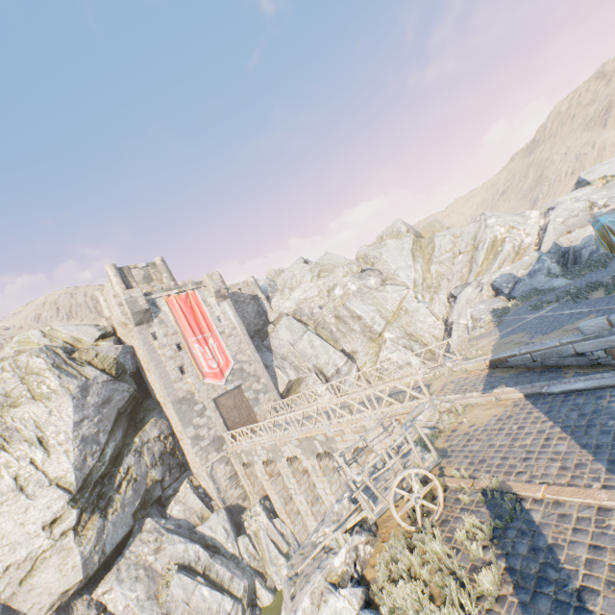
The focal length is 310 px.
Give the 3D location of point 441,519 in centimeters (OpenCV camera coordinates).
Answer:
(281, 445, 645)

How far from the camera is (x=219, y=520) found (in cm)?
2116

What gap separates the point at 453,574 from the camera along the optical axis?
5.19m

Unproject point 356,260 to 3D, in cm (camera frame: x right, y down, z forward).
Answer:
(629, -593, 3909)

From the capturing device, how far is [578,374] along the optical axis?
34.6 ft

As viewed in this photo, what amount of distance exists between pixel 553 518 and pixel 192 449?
22.9 metres

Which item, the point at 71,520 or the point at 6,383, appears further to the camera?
the point at 6,383

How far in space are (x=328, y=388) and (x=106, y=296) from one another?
25.5 metres

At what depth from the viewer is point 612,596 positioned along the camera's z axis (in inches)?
152

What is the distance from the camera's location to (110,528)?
18.0m

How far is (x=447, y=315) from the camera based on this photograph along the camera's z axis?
97.2 feet

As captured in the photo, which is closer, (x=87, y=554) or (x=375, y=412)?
(x=375, y=412)

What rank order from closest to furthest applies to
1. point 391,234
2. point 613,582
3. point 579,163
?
1. point 613,582
2. point 391,234
3. point 579,163

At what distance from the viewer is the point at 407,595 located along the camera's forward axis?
4996 mm

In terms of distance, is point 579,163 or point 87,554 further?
point 579,163

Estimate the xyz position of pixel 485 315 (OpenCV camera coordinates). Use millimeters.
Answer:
(12409, 569, 21406)

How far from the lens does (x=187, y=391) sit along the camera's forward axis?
24.4 m

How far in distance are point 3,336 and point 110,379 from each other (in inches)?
2600

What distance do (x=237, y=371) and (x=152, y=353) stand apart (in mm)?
7328

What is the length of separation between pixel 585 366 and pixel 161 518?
81.5 feet

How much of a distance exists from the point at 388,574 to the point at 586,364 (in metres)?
10.3

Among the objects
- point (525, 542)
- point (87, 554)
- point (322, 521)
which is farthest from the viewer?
point (87, 554)

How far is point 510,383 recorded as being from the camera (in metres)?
11.6
